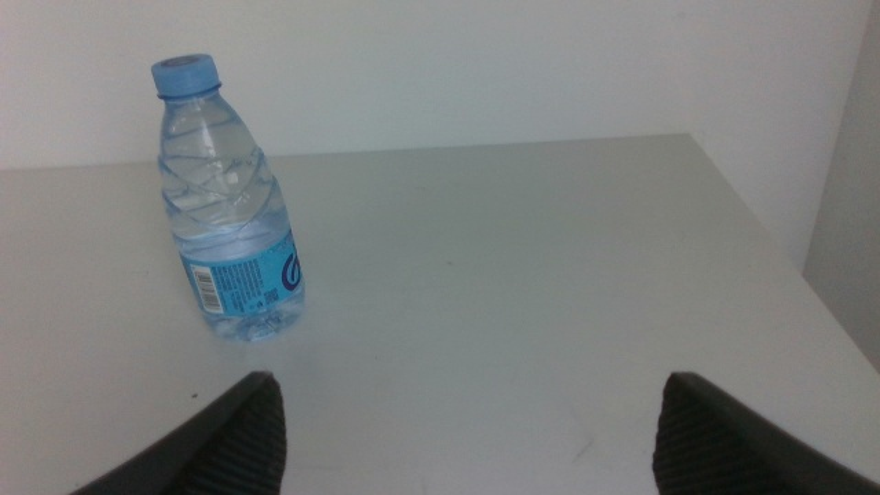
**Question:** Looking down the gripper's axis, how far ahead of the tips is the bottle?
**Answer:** 225 mm

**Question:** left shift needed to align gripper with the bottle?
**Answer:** yes

